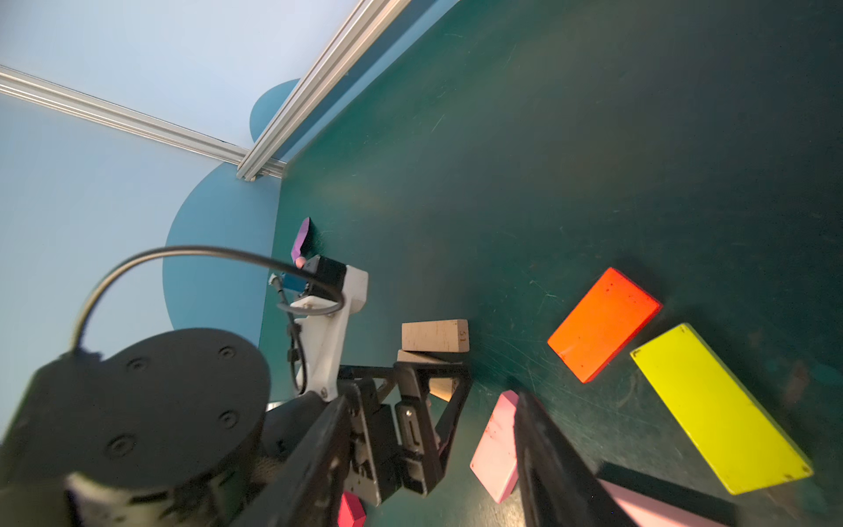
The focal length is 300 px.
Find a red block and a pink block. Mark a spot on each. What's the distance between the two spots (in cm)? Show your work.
Red block: pixel (616, 308), depth ≈ 16.7 cm
Pink block: pixel (493, 462), depth ≈ 20.7 cm
Gap in the image plane ≈ 12.4 cm
Depth gap = 20.7 - 16.7 = 4.0 cm
Straight-line distance = √(gap in the image plane² + depth gap²) = √(12.4² + 4.0²) = 13.0 cm
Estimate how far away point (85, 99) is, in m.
0.559
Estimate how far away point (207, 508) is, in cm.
11.6
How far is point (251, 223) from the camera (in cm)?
73.7
